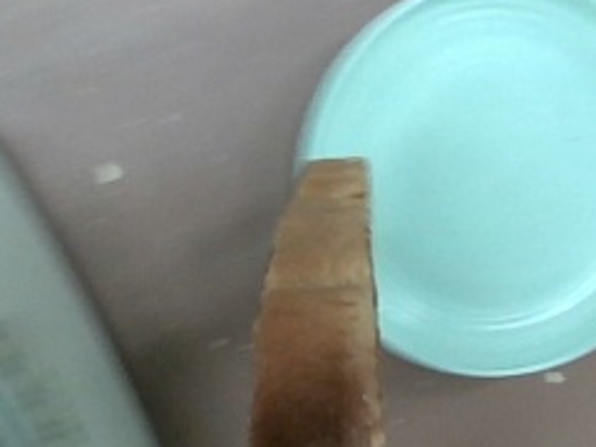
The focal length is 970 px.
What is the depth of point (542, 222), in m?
0.50
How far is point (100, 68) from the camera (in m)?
0.46
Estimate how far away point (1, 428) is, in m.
0.30
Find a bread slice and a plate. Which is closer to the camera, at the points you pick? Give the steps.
Bread slice: pixel (314, 406), depth: about 13.2 cm
Plate: pixel (517, 115), depth: about 48.7 cm
Compare the depths: 13.2 < 48.7
Closer to the camera: bread slice
